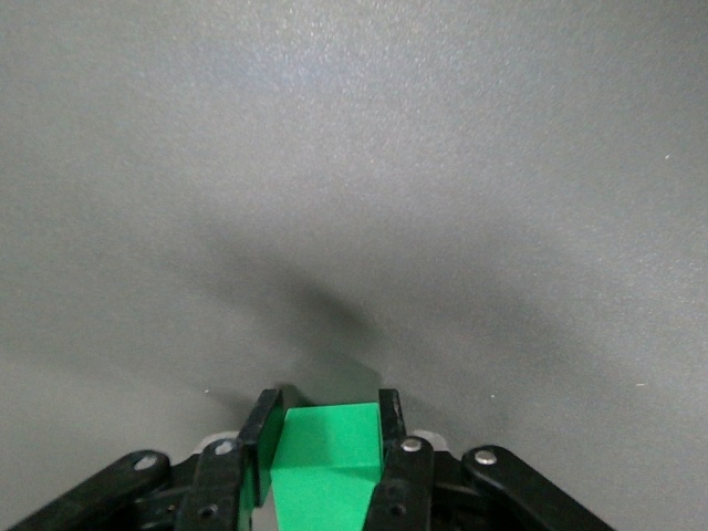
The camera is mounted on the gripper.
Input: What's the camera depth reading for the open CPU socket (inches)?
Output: No open CPU socket in view, so I can't say.
